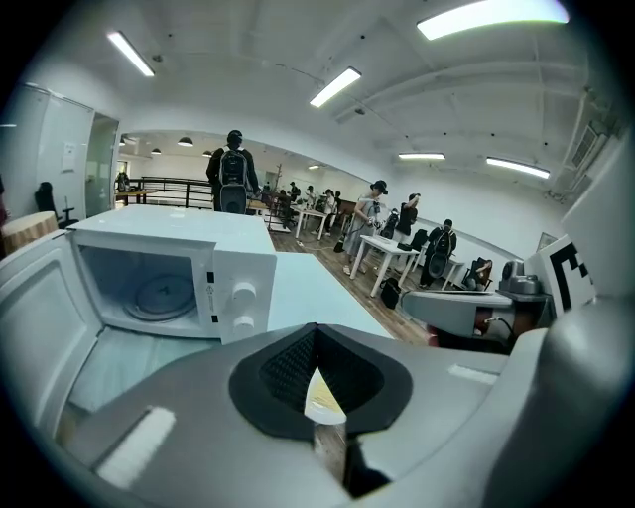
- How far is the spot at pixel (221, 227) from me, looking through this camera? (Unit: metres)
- That's 0.28 meters.
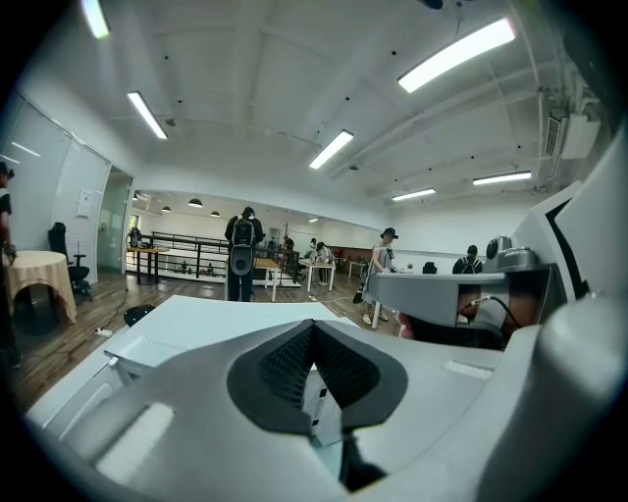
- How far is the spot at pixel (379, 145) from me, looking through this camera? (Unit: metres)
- That's 2.67 meters.
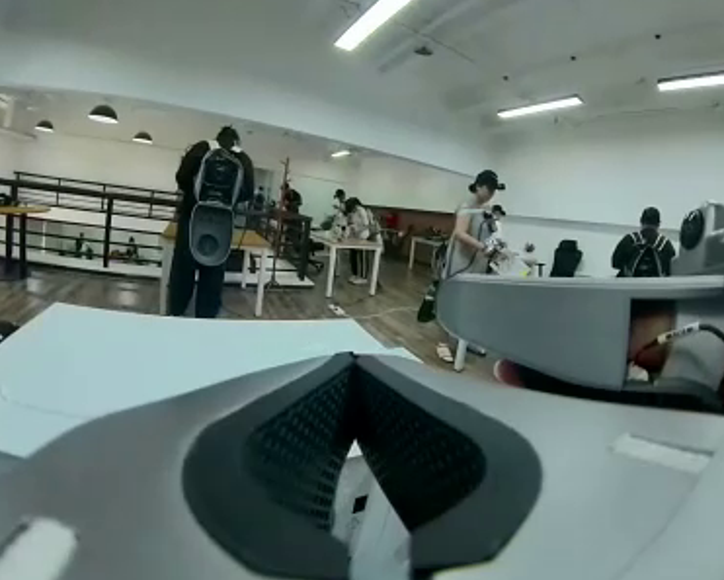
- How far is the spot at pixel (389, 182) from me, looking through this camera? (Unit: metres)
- That's 5.24 meters.
